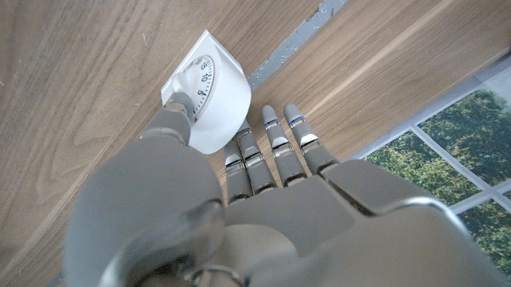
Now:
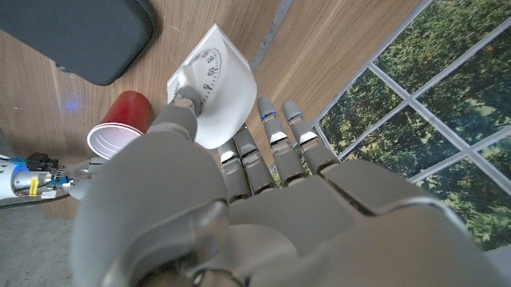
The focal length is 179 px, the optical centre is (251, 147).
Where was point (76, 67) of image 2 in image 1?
out of view
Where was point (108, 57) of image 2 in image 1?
out of view
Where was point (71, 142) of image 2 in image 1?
out of view
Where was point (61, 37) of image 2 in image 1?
out of view
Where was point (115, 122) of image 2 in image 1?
out of view
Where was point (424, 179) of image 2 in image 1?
out of view
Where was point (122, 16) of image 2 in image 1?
out of view
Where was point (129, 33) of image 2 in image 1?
out of view
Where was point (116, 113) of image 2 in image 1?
out of view
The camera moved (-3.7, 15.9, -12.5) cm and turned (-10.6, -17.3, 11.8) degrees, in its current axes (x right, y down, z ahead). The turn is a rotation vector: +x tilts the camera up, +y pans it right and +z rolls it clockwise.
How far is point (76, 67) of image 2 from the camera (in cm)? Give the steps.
Same point in image 1: out of view, so can't triangulate
Depth by eye ≈ 28.6 cm
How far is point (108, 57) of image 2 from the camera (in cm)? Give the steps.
Same point in image 1: out of view, so can't triangulate
Depth by eye ≈ 28.5 cm
